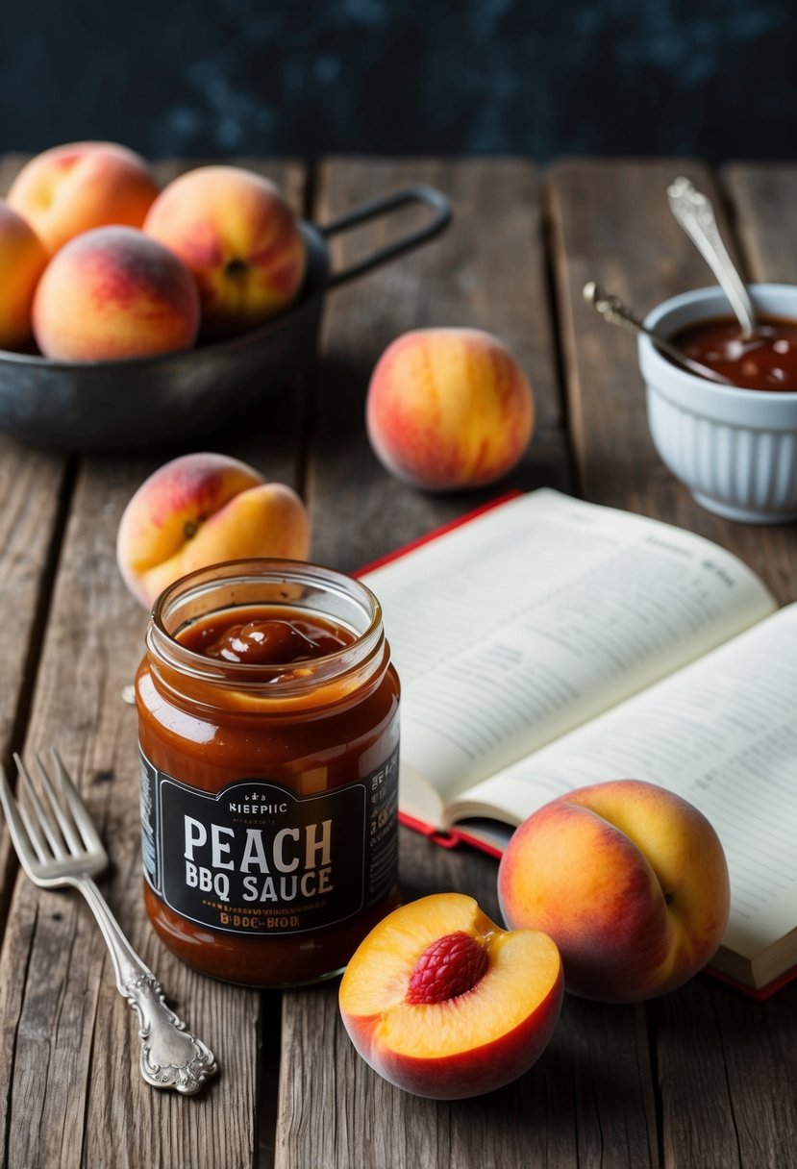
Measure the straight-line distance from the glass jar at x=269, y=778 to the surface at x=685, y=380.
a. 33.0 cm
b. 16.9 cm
a.
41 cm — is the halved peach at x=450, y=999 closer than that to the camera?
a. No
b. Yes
a.
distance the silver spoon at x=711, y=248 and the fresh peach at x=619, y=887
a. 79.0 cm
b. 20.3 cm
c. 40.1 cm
c.
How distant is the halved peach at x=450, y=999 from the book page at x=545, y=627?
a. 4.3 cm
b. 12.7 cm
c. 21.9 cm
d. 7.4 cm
c.
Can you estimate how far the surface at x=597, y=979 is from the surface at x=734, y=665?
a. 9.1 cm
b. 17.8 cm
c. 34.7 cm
b.
